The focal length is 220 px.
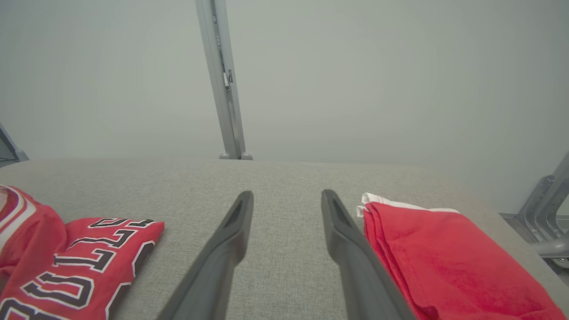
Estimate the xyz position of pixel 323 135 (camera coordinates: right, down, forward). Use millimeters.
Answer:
(122, -136, 692)

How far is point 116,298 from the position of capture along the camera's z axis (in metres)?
0.198

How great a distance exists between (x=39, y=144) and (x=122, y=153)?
413 mm

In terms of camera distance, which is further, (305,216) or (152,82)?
(152,82)

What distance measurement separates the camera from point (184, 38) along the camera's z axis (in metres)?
0.598

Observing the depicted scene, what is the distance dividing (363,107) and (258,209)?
0.483 m

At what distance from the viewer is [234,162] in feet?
1.497

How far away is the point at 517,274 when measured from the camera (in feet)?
0.605

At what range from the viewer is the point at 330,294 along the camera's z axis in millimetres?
209

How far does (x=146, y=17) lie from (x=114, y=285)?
699 millimetres

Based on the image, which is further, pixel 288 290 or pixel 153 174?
pixel 153 174

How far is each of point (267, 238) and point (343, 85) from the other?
1.680 ft

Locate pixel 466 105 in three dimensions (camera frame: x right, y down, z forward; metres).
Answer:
(0.491, -0.199, 0.580)

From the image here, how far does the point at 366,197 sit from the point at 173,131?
0.718 m

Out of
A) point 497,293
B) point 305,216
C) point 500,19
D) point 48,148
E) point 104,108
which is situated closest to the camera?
point 497,293

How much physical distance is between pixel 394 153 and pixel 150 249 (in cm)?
68.2

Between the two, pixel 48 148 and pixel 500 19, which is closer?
pixel 500 19

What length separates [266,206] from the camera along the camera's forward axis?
1.036ft

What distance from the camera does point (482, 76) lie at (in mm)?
534

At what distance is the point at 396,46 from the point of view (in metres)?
0.541

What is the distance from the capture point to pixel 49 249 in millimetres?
203

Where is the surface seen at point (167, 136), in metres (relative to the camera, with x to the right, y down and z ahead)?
(-0.414, -0.147, 0.768)

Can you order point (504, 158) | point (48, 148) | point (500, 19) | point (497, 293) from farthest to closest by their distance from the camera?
point (48, 148)
point (504, 158)
point (500, 19)
point (497, 293)
